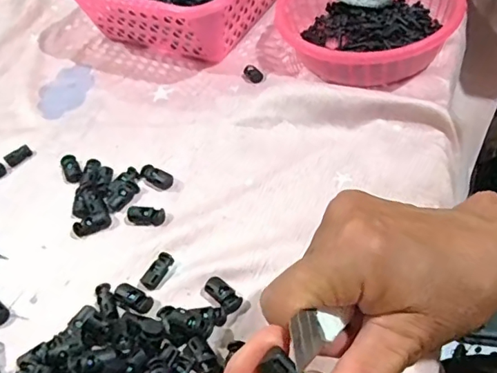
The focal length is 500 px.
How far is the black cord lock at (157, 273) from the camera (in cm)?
35.6
